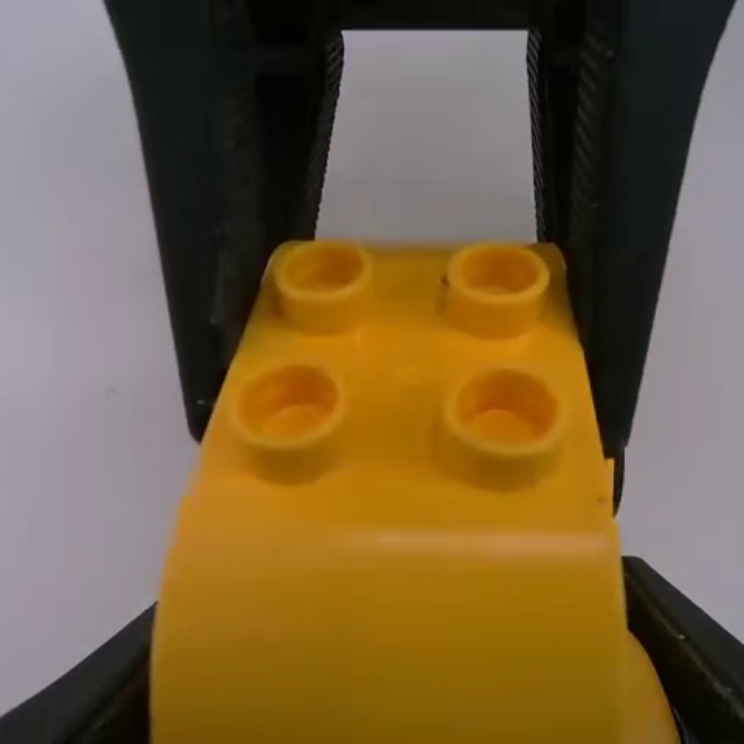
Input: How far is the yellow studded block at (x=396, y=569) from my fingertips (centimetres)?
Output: 5.3
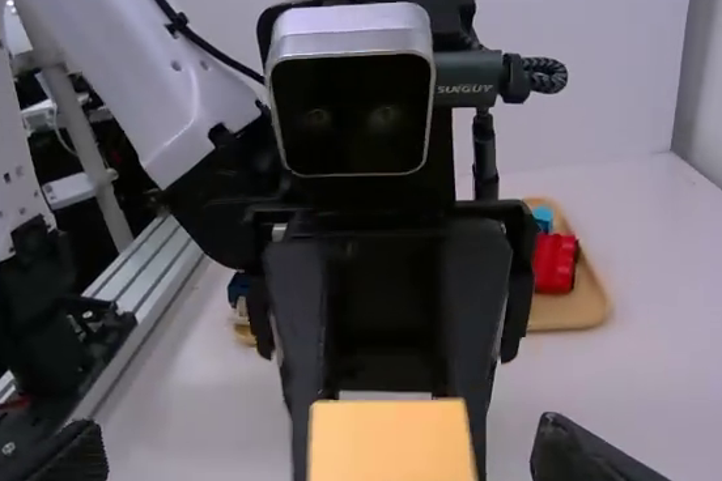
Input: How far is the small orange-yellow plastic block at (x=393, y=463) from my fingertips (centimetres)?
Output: 1.6
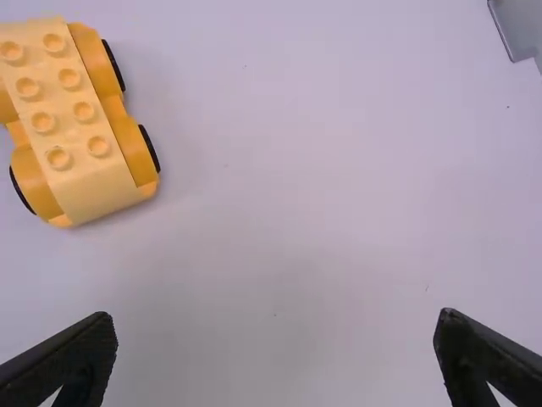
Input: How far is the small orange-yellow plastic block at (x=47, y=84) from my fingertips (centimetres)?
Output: 13.5
